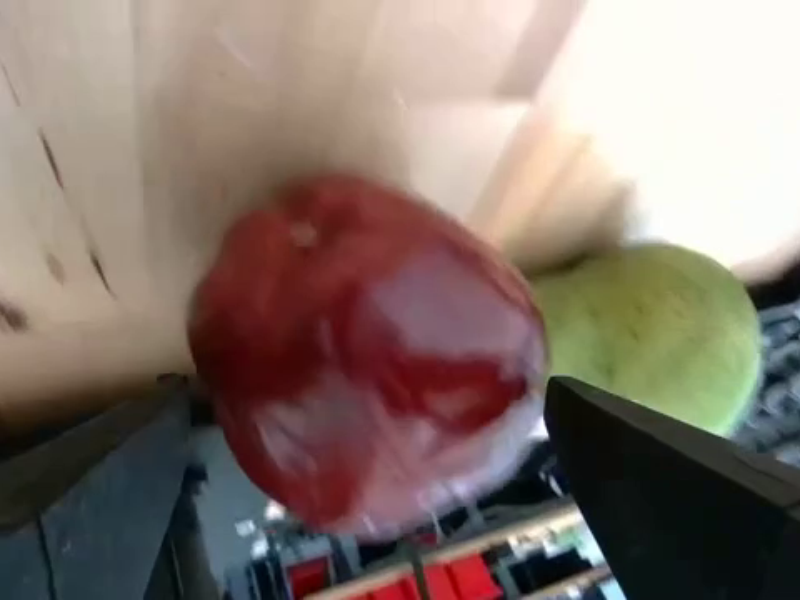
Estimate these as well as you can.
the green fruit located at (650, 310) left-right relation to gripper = right
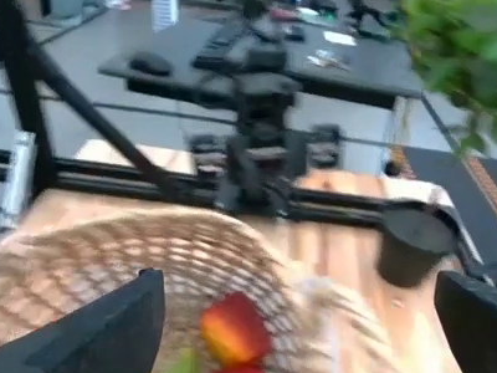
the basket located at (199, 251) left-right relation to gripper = left
